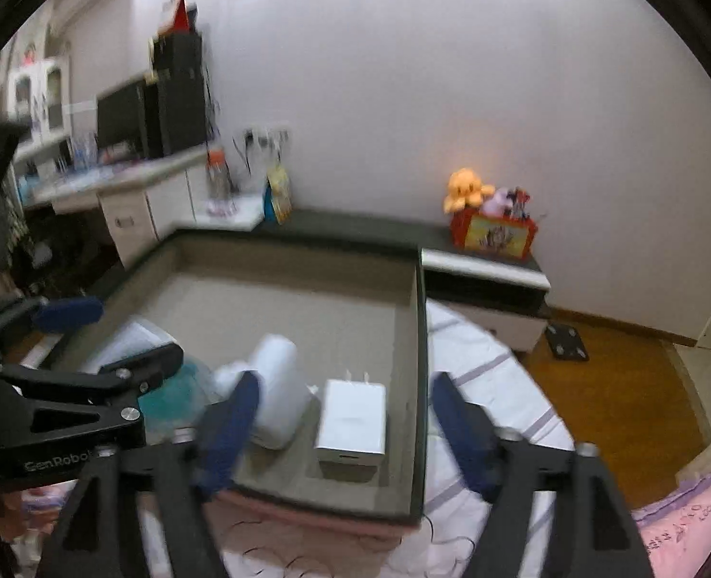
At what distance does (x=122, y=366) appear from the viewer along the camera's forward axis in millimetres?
87

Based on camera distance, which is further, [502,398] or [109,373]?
[502,398]

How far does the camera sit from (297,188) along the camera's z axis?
1269 mm

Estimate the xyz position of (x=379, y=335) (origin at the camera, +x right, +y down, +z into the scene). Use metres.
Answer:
(0.021, 0.039, 0.248)

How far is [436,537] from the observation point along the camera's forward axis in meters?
0.118

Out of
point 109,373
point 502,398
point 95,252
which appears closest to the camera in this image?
point 109,373

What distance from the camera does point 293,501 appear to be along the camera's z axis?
95 mm

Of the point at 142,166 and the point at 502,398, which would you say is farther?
the point at 142,166

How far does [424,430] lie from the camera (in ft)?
0.418

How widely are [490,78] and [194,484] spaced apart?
52.49 inches

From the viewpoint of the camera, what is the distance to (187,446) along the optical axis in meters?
0.062

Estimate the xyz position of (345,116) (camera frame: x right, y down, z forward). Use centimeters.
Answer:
(-3.5, -70.4, 105.7)

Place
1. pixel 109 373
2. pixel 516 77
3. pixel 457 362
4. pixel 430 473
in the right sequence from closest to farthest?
pixel 109 373 → pixel 430 473 → pixel 457 362 → pixel 516 77

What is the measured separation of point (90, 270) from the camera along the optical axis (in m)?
1.409

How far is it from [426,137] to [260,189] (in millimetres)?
780

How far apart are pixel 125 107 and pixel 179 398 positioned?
1646 mm

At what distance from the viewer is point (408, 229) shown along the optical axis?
1191 mm

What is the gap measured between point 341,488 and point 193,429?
11.2cm

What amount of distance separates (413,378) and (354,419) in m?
0.044

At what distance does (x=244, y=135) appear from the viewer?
3.733 ft

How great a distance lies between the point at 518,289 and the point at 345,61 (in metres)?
1.108

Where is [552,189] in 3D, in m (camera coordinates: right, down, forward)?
(0.884, -0.453, 1.057)

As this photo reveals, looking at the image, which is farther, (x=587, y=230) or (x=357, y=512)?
(x=587, y=230)
